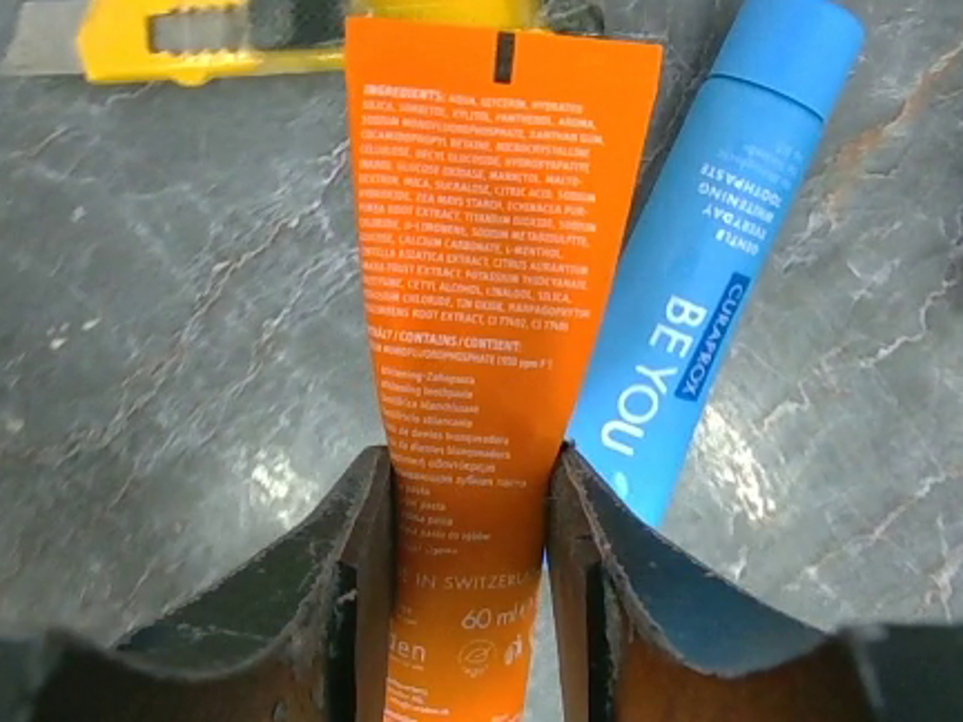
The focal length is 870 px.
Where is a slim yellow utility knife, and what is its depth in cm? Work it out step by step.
Location: (257, 25)
Edges: (10, 45), (599, 1)
Apparent size = √((599 − 10)² + (45 − 1)²) = 591 px
True size ≈ 15.0 cm
Distance from the camera = focal length × true size ÷ apparent size = 870 × 15.0 ÷ 591 = 22.1 cm
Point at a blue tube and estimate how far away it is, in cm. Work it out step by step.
Location: (738, 163)
Edges: (641, 221), (758, 270)
Apparent size = √((758 − 641)² + (270 − 221)²) = 127 px
True size ≈ 2.9 cm
Distance from the camera = focal length × true size ÷ apparent size = 870 × 2.9 ÷ 127 = 19.9 cm
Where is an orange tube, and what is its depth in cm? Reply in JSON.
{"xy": [495, 141], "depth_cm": 11.2}
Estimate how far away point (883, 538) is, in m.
0.228
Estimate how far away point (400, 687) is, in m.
0.142
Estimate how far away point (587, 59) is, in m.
0.108
